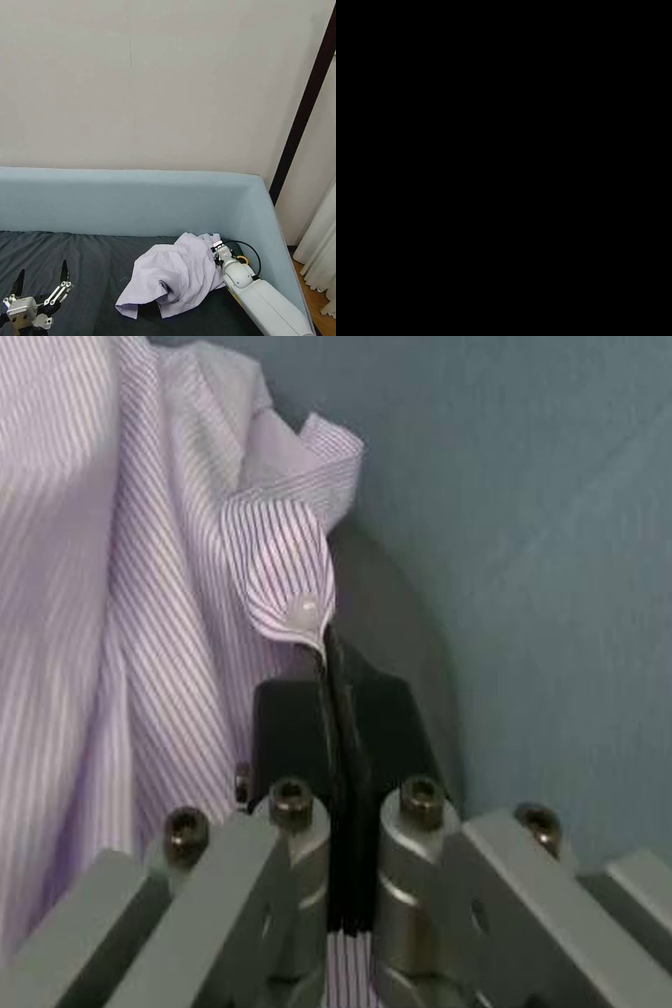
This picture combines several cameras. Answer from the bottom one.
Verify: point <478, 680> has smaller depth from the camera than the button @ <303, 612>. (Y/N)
N

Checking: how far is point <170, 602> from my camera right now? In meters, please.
0.153 meters

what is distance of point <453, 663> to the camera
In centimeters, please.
32.9 centimeters

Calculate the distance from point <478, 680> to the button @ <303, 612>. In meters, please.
0.185 meters

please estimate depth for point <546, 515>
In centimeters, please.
28.7 centimeters

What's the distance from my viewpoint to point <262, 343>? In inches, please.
10.9 inches

